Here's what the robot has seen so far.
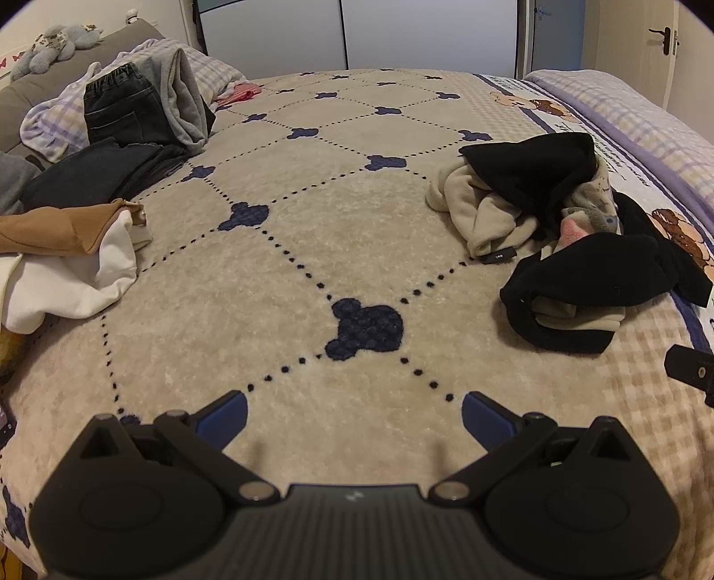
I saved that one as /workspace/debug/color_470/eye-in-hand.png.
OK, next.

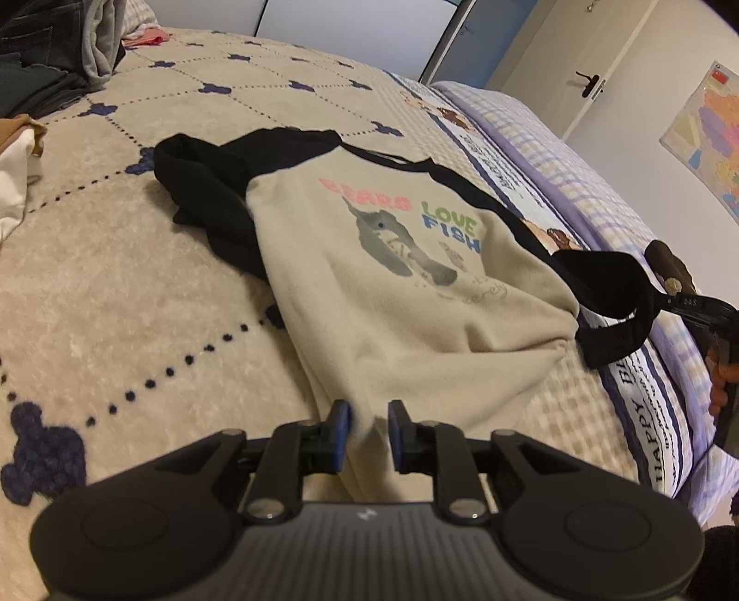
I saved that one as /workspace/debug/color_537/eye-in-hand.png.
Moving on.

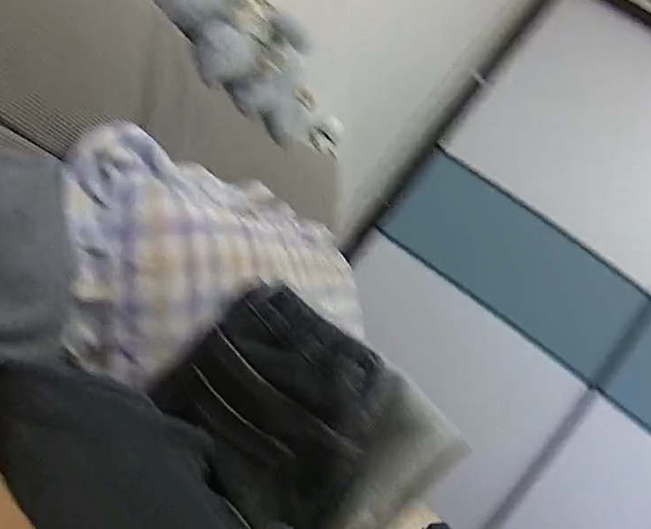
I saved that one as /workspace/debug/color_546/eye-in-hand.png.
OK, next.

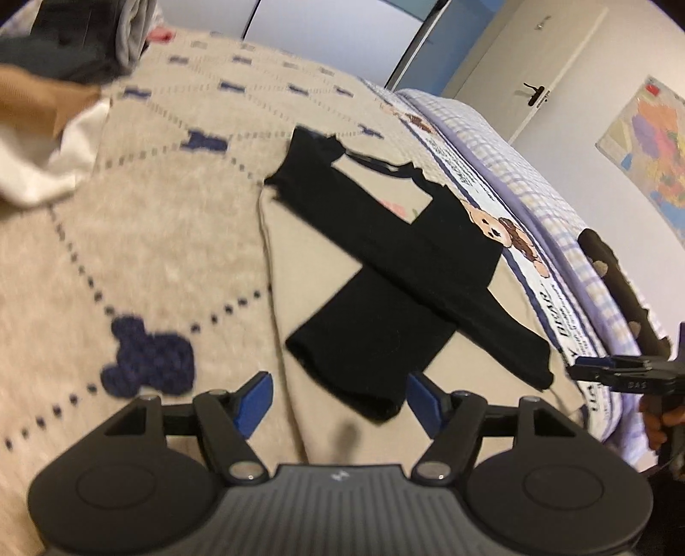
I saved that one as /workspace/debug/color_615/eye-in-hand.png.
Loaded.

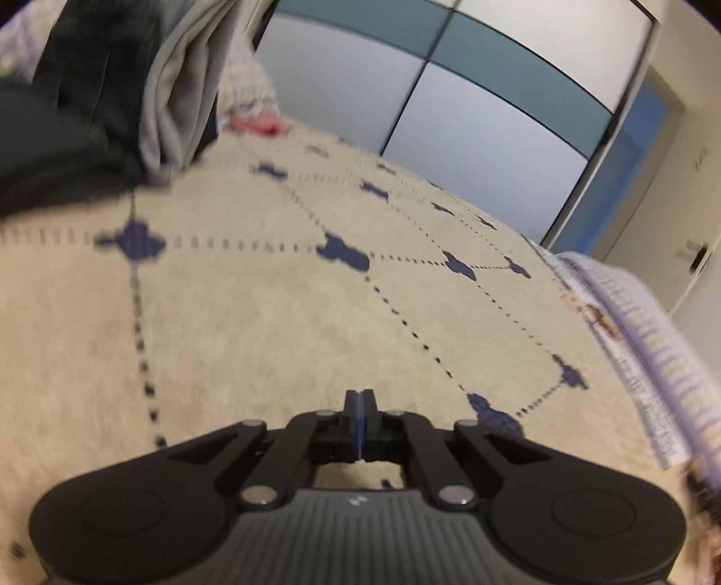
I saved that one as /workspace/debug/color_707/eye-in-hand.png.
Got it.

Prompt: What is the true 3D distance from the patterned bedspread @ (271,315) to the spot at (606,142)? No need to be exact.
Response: approximately 1725 millimetres

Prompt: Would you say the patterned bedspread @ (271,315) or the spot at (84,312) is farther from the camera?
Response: the patterned bedspread @ (271,315)

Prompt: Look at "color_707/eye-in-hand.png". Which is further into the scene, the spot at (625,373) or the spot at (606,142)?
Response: the spot at (606,142)

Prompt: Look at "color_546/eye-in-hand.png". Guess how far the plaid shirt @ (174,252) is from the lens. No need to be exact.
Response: approximately 649 millimetres

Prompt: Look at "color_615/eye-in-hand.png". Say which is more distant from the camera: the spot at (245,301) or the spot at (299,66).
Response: the spot at (299,66)

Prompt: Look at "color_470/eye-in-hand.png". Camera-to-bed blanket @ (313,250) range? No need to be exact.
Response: approximately 308 millimetres

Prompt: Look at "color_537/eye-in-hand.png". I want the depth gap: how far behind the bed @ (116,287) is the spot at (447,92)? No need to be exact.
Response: approximately 890 millimetres

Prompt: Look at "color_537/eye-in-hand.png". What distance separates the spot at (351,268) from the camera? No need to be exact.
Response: approximately 220 millimetres

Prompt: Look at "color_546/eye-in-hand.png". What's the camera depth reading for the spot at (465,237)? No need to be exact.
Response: approximately 1842 millimetres

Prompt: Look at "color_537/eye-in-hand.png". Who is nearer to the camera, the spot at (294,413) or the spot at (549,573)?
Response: the spot at (549,573)

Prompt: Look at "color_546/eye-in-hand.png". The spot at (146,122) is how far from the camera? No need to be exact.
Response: approximately 664 millimetres

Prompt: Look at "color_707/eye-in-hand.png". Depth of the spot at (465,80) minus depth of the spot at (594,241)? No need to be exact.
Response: approximately -1077 millimetres

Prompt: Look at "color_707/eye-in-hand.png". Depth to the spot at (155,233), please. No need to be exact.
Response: approximately 236 millimetres

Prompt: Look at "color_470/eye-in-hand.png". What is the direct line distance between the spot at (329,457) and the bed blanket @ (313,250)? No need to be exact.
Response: approximately 191 millimetres

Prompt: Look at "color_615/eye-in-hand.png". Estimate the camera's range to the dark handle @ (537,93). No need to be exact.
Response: approximately 1482 millimetres

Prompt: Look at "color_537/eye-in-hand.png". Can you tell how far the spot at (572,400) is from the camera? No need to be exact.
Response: approximately 286 millimetres

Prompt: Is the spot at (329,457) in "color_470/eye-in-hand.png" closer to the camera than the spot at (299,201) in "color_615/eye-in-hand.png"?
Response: yes

